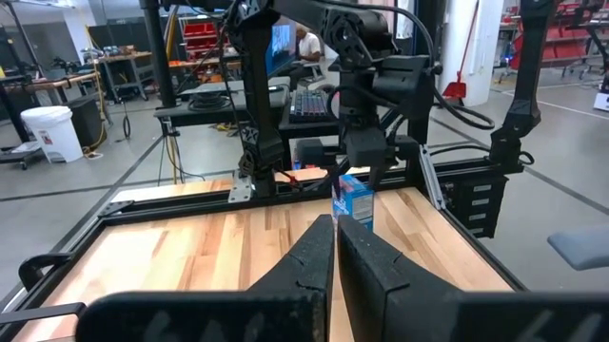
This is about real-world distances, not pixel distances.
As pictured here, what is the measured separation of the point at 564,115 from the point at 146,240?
193.56 inches

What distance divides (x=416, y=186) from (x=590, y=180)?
2.595 metres

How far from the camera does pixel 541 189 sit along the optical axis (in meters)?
2.358

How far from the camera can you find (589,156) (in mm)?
2813

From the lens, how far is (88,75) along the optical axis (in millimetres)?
4316

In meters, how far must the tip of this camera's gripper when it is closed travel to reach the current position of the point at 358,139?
0.337

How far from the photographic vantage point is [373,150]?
0.420 m

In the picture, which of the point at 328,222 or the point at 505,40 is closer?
the point at 328,222

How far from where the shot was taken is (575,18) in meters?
4.659

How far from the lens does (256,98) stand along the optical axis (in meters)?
0.607

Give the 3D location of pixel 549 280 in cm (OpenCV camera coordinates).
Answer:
(124.6, 55.0, 156.9)

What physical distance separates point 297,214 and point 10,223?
285.5 cm

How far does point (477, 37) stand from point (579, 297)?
4689 mm

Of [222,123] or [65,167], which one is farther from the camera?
[65,167]

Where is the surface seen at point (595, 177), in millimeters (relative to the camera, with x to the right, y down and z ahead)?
(2334, 26, 2474)

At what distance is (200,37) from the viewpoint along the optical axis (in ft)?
16.355

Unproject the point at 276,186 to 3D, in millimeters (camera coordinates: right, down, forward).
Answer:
(-76, 31, 758)

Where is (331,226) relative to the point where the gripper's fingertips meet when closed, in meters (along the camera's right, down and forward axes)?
(-0.003, -0.003, -0.017)

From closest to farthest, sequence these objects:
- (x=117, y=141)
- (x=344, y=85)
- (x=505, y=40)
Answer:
(x=344, y=85)
(x=117, y=141)
(x=505, y=40)

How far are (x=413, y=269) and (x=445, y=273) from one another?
0.486 metres

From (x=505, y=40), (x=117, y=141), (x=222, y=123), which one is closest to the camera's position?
(x=222, y=123)

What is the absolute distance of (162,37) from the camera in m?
1.036

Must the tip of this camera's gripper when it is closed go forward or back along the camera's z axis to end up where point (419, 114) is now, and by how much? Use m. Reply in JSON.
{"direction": "forward", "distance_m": 0.292}

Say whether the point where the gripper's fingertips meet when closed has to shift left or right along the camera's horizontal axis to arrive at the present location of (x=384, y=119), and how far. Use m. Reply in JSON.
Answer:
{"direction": "right", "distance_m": 0.106}

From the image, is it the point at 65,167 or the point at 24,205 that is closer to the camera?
the point at 24,205

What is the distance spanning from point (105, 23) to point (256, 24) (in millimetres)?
5670

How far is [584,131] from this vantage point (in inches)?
131.35
